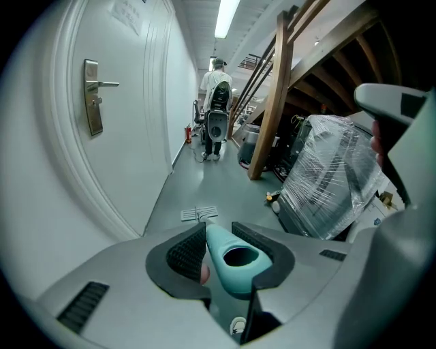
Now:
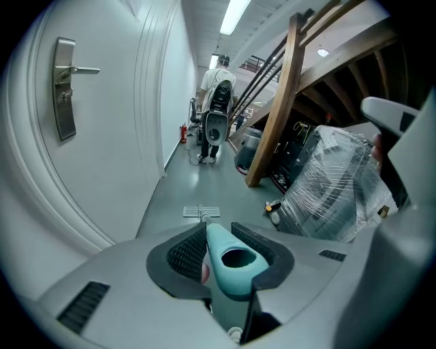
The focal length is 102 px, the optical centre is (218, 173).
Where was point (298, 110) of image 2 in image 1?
[294, 104]
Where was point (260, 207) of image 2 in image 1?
[262, 198]
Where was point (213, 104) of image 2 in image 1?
[213, 104]
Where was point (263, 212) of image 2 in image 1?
[265, 202]
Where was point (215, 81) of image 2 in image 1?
[214, 83]
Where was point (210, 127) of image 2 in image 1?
[212, 125]
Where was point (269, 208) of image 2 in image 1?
[270, 198]
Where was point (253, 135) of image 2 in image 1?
[252, 131]
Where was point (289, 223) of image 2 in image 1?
[288, 210]
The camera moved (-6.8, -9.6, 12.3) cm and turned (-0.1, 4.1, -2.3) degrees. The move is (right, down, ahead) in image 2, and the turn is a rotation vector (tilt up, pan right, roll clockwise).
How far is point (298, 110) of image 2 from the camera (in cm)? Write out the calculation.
Same point in image 1: (294, 104)
Lens distortion: too large to triangulate
Depth by eye ≈ 116.9 cm
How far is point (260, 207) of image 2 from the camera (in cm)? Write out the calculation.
Same point in image 1: (262, 198)
Lens distortion: small
With the camera's turn undone = (262, 198) rotated by (0.1, -4.1, 2.3) degrees = (253, 199)
Parallax in y = 199 − 207 = -8 px, too small to triangulate
Depth by eye ≈ 134.2 cm
